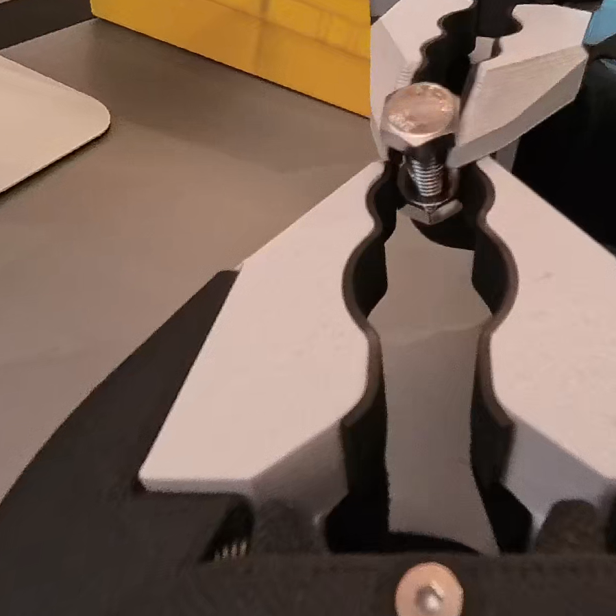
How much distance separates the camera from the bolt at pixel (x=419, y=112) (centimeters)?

10.9 centimeters.

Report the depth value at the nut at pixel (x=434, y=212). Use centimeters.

12.4 centimeters.

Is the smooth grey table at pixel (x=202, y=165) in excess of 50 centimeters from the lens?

No.

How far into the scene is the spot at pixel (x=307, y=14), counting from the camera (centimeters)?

38.8 centimeters.

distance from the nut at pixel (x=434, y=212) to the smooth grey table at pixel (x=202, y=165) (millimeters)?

271 millimeters.

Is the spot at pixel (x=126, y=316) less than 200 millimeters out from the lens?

No.

